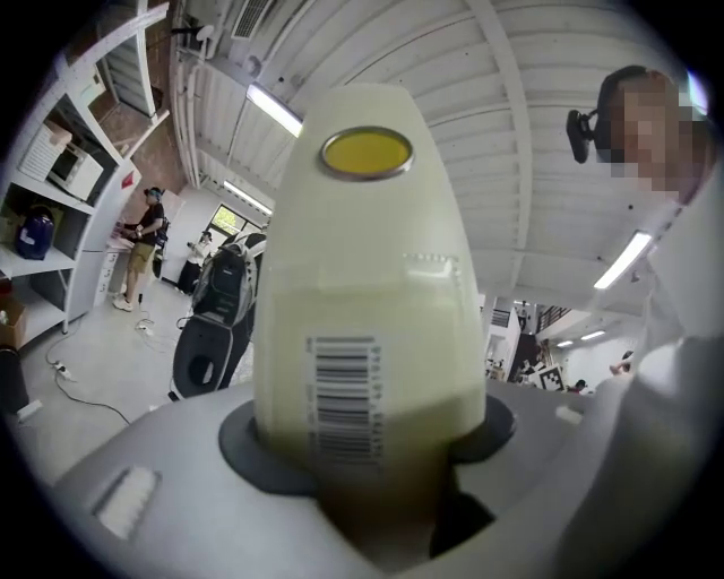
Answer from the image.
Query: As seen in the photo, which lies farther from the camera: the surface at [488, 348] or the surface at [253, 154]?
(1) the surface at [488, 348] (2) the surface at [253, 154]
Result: 1
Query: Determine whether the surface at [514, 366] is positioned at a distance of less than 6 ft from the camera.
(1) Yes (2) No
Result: 2
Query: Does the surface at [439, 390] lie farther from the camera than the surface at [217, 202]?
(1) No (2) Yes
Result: 1
